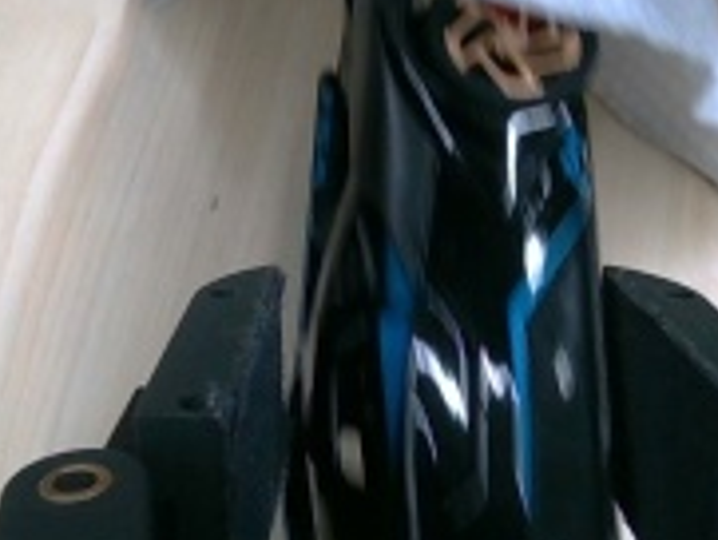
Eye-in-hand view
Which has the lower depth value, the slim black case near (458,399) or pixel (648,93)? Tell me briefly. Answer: the slim black case near (458,399)
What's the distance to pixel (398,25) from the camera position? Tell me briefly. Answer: Close to 0.095 metres.
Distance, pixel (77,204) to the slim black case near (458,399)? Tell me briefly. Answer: My estimate is 0.111 metres.
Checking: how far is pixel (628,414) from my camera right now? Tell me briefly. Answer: That's 0.084 metres.
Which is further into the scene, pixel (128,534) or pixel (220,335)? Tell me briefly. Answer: Pixel (220,335) is the more distant one.
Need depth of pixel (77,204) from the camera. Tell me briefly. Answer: Depth: 0.169 metres.
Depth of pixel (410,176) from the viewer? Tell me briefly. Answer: 0.089 metres from the camera.
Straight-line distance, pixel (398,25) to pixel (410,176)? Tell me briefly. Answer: Straight line: 0.018 metres.
